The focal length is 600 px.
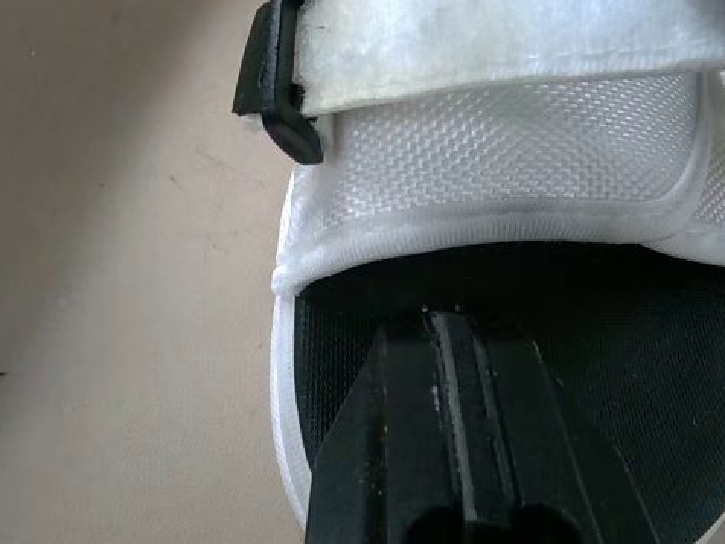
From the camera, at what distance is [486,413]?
0.210ft

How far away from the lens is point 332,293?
9.6 centimetres

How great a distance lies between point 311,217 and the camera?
91mm

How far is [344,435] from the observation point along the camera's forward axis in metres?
0.065

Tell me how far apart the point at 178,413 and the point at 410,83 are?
0.070 m

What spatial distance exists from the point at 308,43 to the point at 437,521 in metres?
0.063

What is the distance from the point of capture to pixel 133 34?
6.10 inches

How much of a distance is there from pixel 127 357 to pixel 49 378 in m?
0.013

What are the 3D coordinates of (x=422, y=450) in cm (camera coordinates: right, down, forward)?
(0.6, 1.8, 6.0)

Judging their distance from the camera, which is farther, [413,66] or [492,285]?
[492,285]

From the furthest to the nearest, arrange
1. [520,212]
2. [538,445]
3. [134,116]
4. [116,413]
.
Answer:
[134,116]
[116,413]
[520,212]
[538,445]

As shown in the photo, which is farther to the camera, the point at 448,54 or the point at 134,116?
the point at 134,116

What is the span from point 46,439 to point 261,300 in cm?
4.3

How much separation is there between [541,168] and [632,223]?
0.016 meters

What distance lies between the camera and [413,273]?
0.317 feet

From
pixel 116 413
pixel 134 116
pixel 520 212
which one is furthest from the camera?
pixel 134 116

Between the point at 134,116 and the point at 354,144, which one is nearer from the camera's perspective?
the point at 354,144

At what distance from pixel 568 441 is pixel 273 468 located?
57 millimetres

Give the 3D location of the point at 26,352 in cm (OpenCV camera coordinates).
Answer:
(-6.0, 1.4, 10.9)

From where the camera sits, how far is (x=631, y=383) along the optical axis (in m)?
0.100

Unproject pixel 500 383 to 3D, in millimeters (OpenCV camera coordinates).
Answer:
(16, 13, 68)

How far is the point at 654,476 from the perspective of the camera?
0.096 m

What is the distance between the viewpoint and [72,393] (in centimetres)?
10.6
